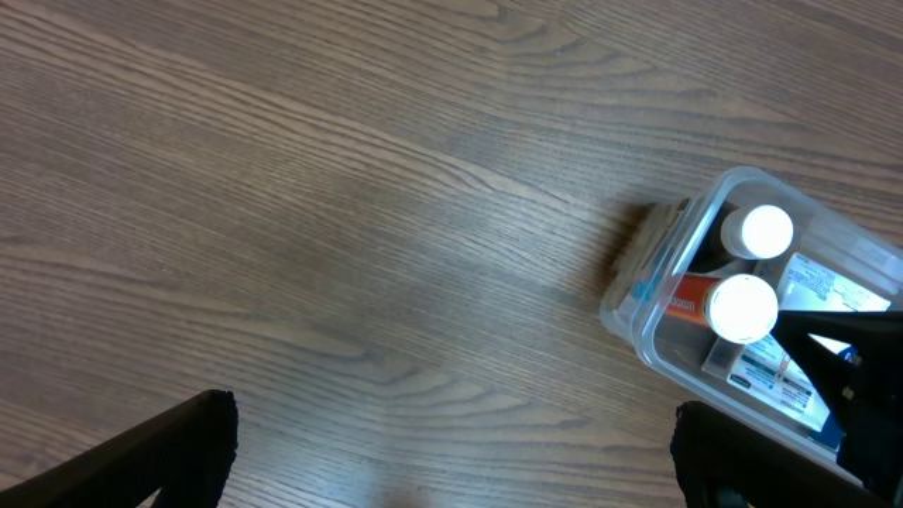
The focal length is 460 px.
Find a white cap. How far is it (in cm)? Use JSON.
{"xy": [741, 302], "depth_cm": 22.3}
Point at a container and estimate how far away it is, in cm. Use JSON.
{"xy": [672, 343], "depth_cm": 36.5}
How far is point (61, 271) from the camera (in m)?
0.34
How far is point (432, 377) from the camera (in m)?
0.35
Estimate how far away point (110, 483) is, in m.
0.06
